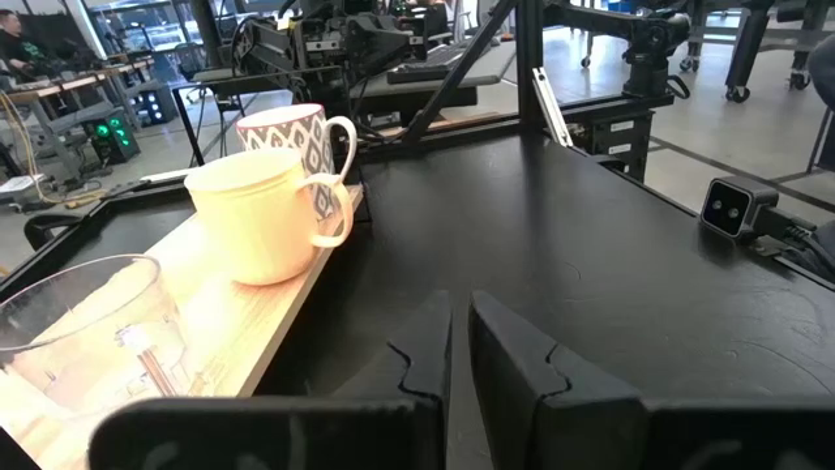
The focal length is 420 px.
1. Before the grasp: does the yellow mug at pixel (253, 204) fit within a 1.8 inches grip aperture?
nope
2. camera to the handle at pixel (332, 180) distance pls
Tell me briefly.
12 inches or so.
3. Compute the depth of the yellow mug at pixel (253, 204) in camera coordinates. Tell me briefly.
Close to 12 inches.
